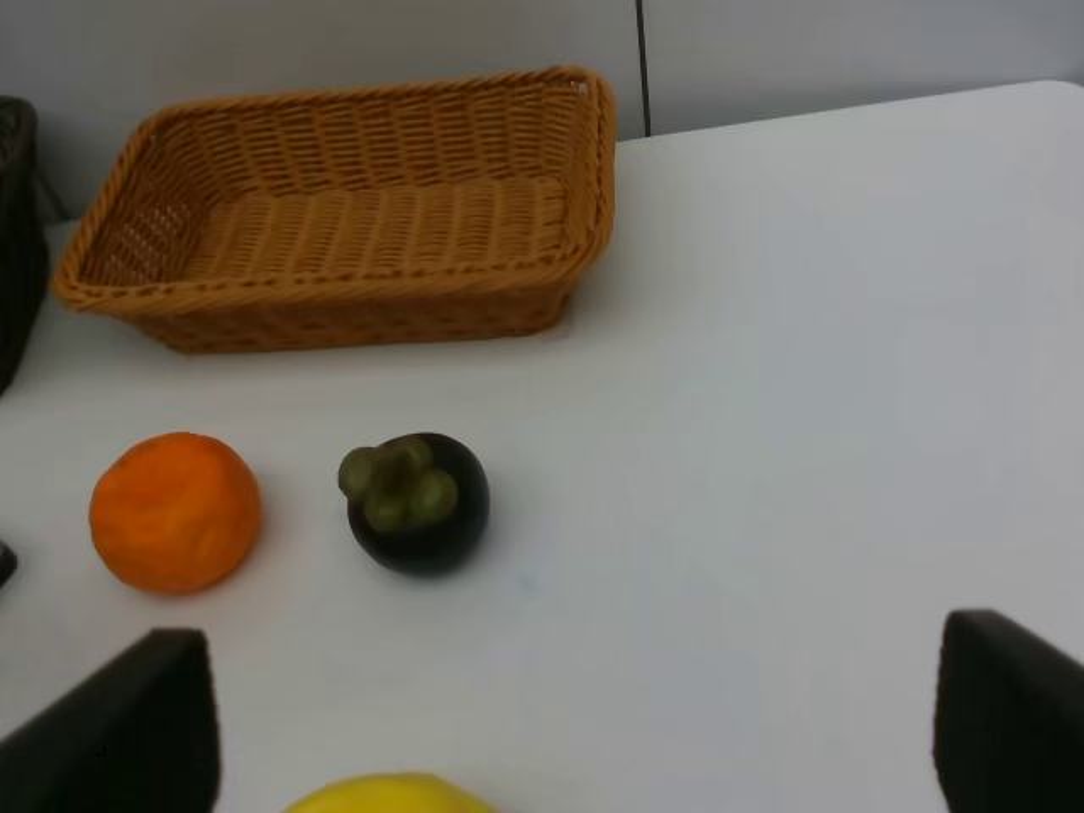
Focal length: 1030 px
What's the range from the camera to the mangosteen? Tell me briefly.
=> In camera coordinates, the mangosteen has a depth of 421 mm.
In this picture, how far from the camera is the orange-tan basket? Tell me briefly.
=> In this image, the depth of the orange-tan basket is roughly 501 mm.
What would the orange-tan basket measure tip to tip? Tell me briefly.
=> The longest visible dimension of the orange-tan basket is 293 mm.
